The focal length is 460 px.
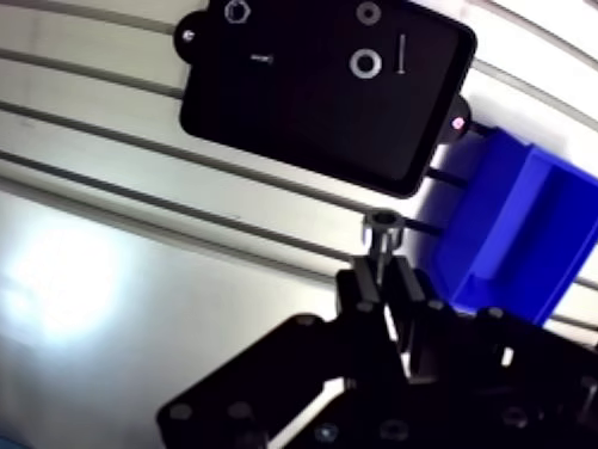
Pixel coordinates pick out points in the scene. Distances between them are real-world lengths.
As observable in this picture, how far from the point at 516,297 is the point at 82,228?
41.2cm

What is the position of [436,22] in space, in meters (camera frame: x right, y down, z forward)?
(0.105, -0.155, 0.316)

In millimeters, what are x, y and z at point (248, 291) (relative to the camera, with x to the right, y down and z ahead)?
(-47, 63, 423)

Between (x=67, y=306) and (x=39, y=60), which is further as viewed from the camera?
(x=67, y=306)

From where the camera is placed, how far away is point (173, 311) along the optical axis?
0.435 meters

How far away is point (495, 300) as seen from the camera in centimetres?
40.6

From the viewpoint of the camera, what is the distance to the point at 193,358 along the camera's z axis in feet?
1.518

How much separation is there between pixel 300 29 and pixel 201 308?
0.887 feet

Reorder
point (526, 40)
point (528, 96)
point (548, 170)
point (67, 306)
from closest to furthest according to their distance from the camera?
point (526, 40) → point (528, 96) → point (548, 170) → point (67, 306)

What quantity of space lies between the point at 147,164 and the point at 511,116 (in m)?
0.313

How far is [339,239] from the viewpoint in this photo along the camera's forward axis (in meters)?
0.406

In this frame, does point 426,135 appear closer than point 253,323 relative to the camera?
Yes

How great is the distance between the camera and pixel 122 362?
1.543ft

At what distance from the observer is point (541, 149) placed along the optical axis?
0.937ft

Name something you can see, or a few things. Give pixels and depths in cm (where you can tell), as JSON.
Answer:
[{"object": "washer", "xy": [365, 62], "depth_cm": 33.2}, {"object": "nut", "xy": [233, 12]}, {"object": "bolt", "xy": [382, 227], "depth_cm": 16.1}]

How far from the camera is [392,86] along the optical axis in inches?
13.39

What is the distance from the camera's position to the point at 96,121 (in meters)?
0.361

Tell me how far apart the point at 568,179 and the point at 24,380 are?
2.184ft
